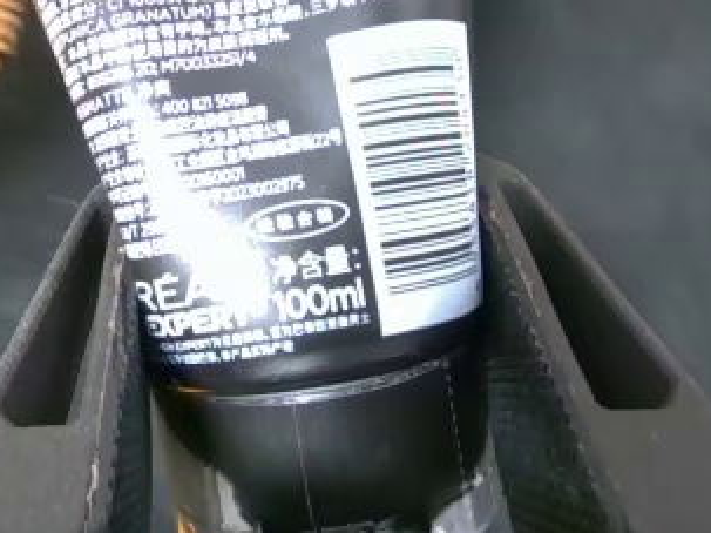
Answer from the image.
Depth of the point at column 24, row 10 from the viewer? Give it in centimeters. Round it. 19
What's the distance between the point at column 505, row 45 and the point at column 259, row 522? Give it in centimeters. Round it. 17
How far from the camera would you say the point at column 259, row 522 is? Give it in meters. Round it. 0.10
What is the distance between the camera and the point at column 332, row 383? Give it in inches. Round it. 4
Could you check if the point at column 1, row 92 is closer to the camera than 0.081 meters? No.
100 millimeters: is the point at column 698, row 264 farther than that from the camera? Yes.
